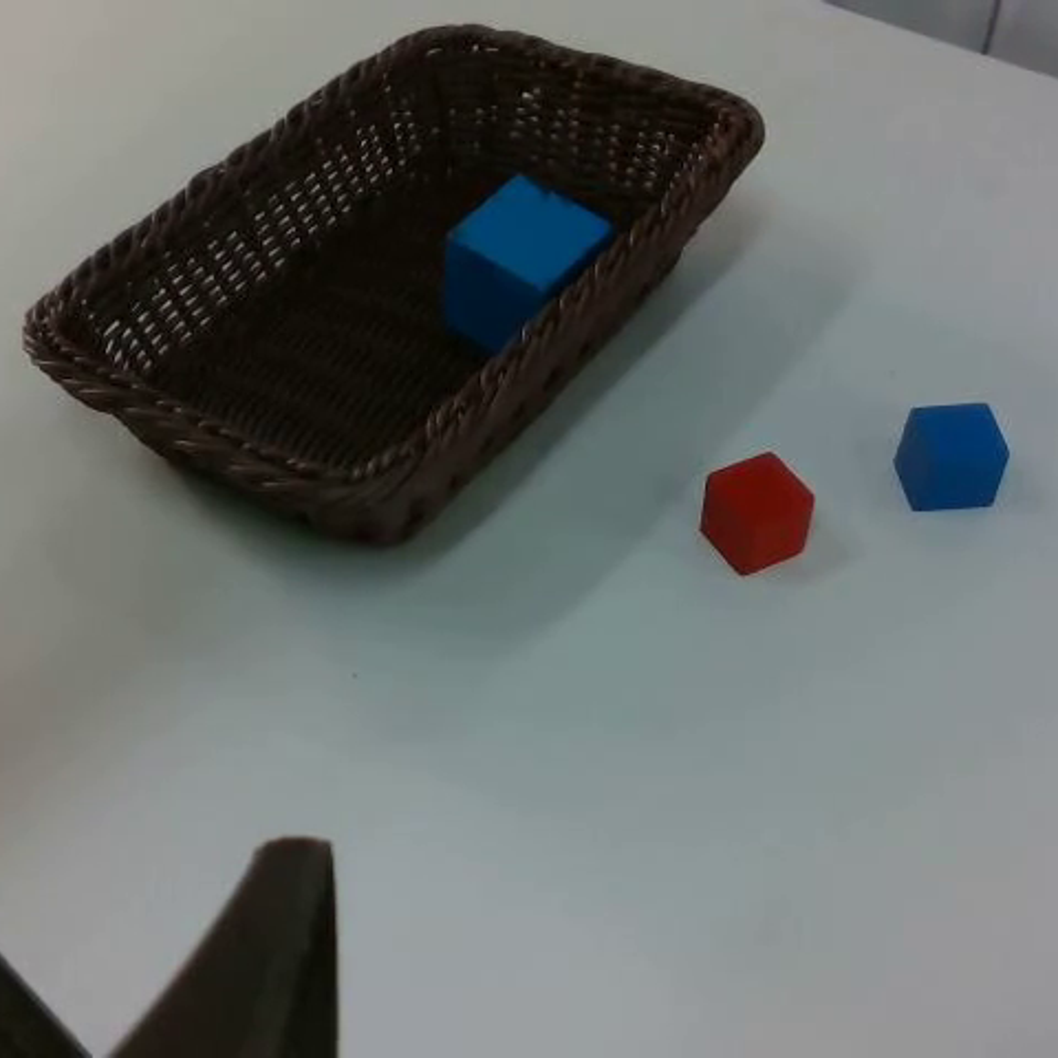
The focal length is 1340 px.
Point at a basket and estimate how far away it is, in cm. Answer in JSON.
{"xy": [241, 452], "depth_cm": 47.1}
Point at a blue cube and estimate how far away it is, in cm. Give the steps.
Position in the image: (523, 258)
Opposite edges: (445, 324), (567, 199)
Apparent span = √((567 - 445)² + (324 - 199)²) = 175 px
Actual span ≈ 7.2 cm
Depth = focal length × actual span / apparent span = 1340 × 7.2 / 175 = 55.1 cm
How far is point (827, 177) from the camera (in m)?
0.666
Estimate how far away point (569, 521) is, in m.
0.526
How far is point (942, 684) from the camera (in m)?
0.463
